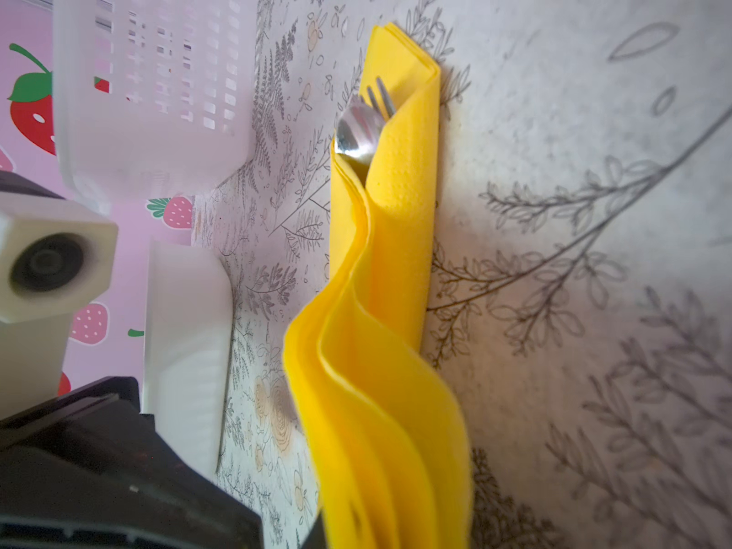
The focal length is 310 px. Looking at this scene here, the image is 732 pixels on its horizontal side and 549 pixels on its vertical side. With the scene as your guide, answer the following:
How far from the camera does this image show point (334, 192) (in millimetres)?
108

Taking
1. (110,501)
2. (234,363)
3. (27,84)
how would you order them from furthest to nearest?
1. (27,84)
2. (234,363)
3. (110,501)

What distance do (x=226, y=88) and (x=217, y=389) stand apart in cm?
24.4

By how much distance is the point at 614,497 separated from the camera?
5.3 cm

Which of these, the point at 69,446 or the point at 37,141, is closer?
the point at 69,446

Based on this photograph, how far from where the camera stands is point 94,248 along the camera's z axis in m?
0.11

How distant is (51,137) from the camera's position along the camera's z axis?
56.0cm

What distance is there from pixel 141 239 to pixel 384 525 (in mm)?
724

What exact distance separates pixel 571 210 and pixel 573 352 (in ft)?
0.09

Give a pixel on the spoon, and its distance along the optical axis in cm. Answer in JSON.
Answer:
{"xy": [358, 131], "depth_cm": 9.6}

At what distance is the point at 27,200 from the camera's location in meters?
0.10

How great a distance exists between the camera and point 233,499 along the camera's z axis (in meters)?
0.11

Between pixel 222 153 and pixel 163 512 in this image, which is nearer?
pixel 163 512

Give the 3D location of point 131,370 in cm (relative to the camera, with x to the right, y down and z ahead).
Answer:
(-44.2, 17.1, 61.4)

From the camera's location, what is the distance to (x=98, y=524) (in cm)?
8.9

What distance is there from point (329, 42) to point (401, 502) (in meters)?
0.17

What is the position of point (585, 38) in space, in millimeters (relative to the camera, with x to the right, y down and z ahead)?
(43, -43, 57)

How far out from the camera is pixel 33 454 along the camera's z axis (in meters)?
0.10
